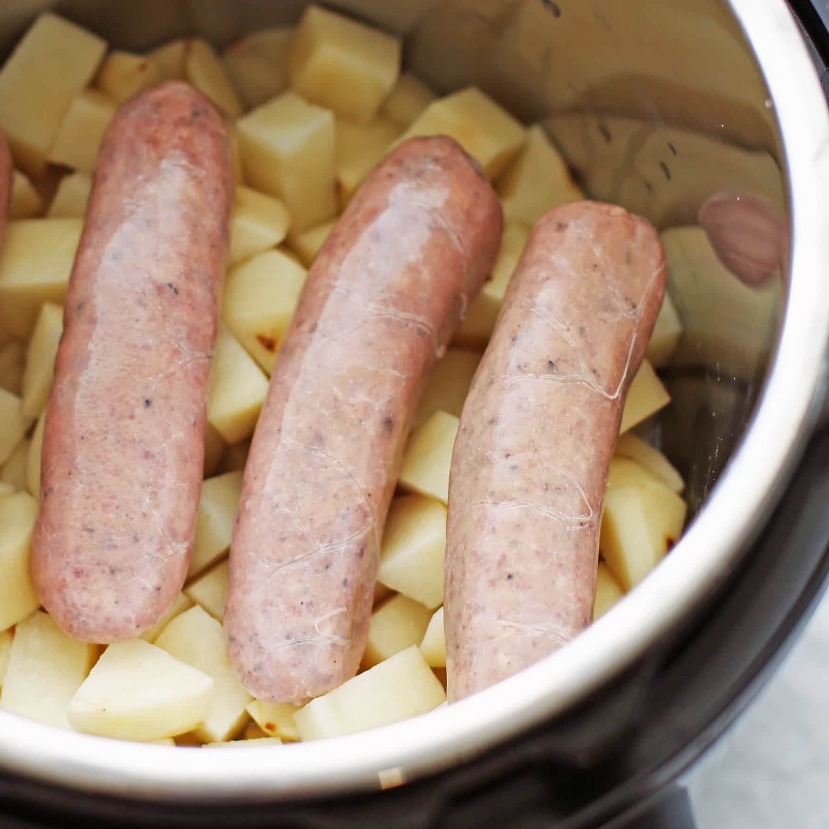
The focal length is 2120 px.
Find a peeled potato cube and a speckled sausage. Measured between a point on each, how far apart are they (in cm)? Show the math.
Peeled potato cube: pixel (41, 86), depth: about 50.2 cm
Speckled sausage: pixel (350, 415), depth: about 43.9 cm
Difference across the image: about 10.4 cm
Depth difference = 50.2 - 43.9 = 6.3 cm
Distance = sqrt(difference across the image^2 + depth difference^2) = sqrt(10.4^2 + 6.3^2) = 12.2 cm
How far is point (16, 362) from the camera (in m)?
0.494
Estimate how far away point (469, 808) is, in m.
0.354
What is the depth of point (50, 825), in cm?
35.0
